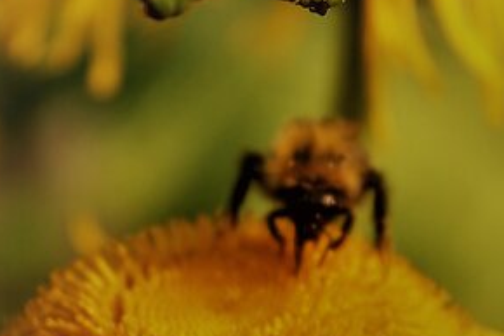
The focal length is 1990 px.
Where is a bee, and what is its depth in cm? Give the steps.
Position in the image: (313, 183)
Edge pixels: (237, 176), (386, 192)
Apparent span = √((386 - 237)² + (192 - 176)²) = 150 px
Real span ≈ 1.3 cm
Distance = focal length · real span / apparent span = 1990 · 1.3 / 150 = 17.2 cm
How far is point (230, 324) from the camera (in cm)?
16.0
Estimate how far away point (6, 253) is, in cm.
20.0
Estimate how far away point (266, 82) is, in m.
0.218
